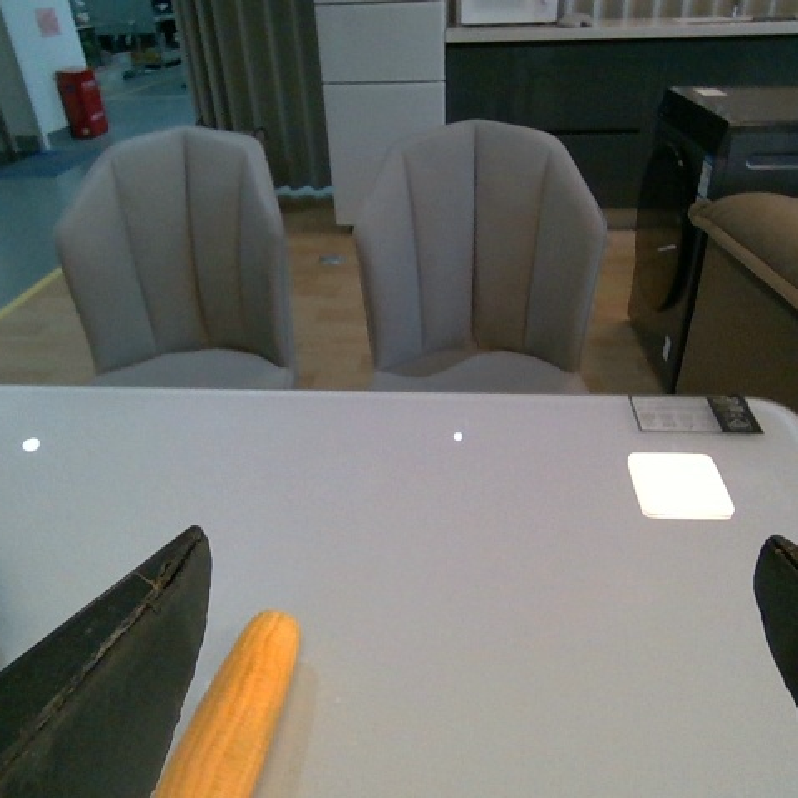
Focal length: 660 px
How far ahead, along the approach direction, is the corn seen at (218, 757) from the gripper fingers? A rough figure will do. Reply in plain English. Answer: The forward distance from the fingertips along the gripper's pointing direction to the corn seen at (218, 757) is 14 cm.
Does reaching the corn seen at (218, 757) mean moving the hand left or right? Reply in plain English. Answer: Aligning the TCP with the corn seen at (218, 757) requires a shift to the left.
